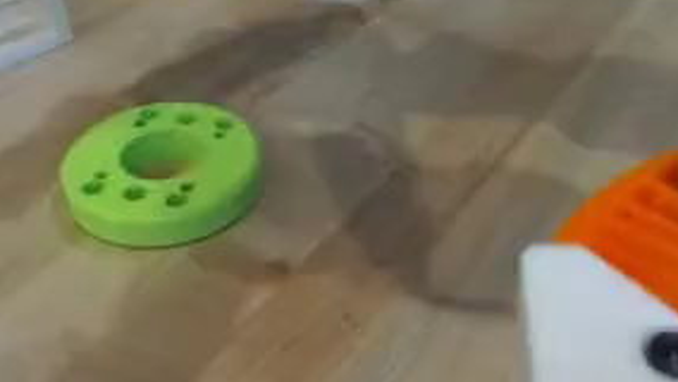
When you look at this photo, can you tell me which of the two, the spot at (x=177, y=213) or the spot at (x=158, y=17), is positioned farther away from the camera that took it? spot at (x=158, y=17)
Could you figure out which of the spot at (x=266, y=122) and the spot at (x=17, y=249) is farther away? spot at (x=266, y=122)
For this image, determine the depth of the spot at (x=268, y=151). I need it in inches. 17.9
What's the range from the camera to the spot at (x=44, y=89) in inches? 19.8
